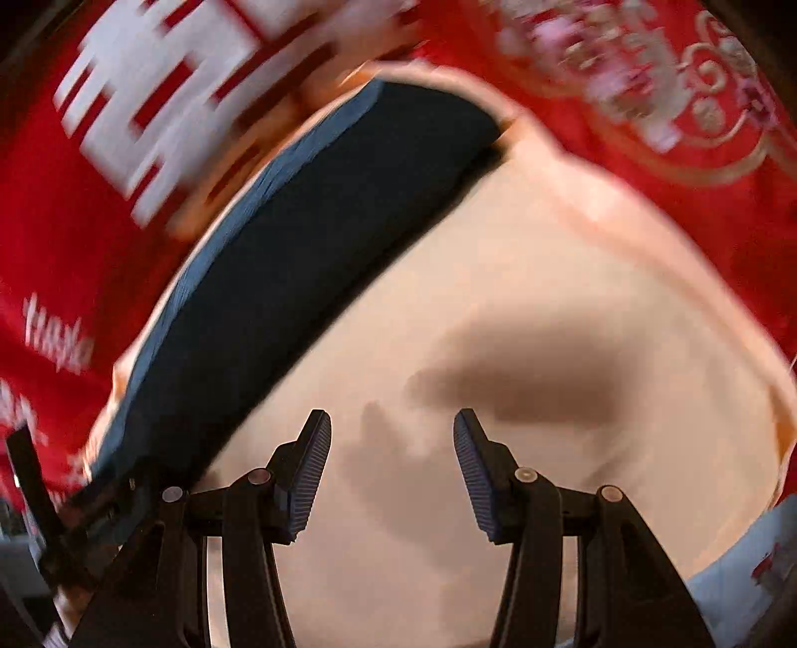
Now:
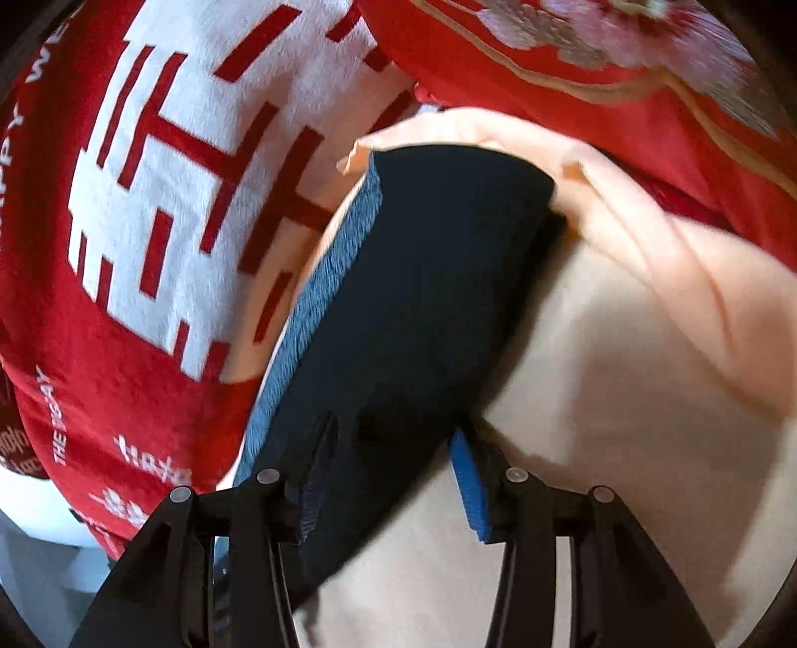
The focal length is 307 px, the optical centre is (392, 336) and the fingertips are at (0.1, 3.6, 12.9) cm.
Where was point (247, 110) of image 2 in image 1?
[302, 10]
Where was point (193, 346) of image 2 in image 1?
[154, 191]
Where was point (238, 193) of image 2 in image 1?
[262, 67]
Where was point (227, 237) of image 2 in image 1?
[235, 97]
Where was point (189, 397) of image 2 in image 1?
[127, 247]
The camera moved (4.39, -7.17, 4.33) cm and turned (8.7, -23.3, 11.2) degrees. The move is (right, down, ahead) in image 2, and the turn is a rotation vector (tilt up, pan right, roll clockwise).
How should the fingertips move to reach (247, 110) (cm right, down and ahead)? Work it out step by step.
Same point in image 1: (302, 10)
Lens distortion: too large to triangulate
Estimated depth ≈ 15.2 cm
Right of the camera ≈ -10.2 cm
Down from the camera ≈ -15.8 cm
From the fingertips = (right, down, depth) - fingertips = (-10.2, -15.8, 15.2) - (0.1, 3.6, 12.9) = (-10.3, -19.4, 2.3) cm
Would the fingertips close on that exact spot? no
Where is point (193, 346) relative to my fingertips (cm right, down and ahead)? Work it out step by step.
Same point in image 1: (154, 191)
Lens distortion: too large to triangulate
Estimated depth ≈ 24.0 cm
Right of the camera ≈ -18.4 cm
Down from the camera ≈ 0.9 cm
From the fingertips = (right, down, depth) - fingertips = (-18.4, 0.9, 24.0) - (0.1, 3.6, 12.9) = (-18.5, -2.7, 11.1) cm
Would the fingertips close on that exact spot? no
